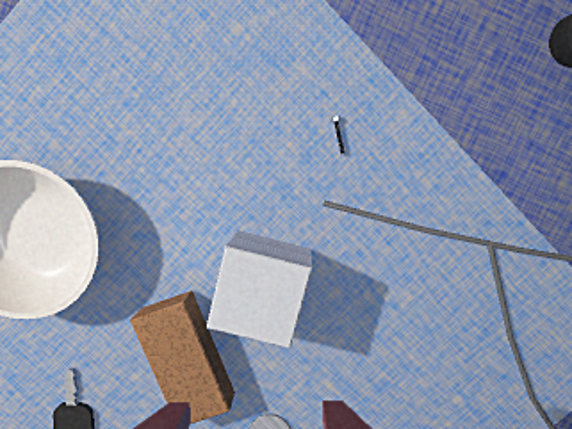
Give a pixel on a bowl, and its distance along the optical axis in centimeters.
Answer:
[16, 239], 25.6 centimeters

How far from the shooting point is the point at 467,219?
0.817ft

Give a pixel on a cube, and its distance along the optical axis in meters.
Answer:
(261, 289), 0.216 meters

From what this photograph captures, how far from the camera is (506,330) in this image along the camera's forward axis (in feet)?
0.837

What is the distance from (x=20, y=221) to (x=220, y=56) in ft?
0.461

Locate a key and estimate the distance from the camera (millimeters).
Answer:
(73, 413), 271 millimeters

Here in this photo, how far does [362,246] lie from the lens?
9.99 inches

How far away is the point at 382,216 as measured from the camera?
248mm

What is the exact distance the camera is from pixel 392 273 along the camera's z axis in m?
0.255

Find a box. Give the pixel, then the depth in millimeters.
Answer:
(184,356), 245 millimeters

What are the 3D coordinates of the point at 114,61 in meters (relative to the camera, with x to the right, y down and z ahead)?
(-0.088, -0.080, 0.244)

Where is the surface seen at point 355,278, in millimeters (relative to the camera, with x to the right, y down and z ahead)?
(40, 36, 257)

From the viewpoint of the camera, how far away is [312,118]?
24.4cm

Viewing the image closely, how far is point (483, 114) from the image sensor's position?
24.1 centimetres

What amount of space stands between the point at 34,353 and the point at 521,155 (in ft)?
0.971

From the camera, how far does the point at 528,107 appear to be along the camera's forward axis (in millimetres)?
239

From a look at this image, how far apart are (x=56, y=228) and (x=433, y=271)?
0.687 feet
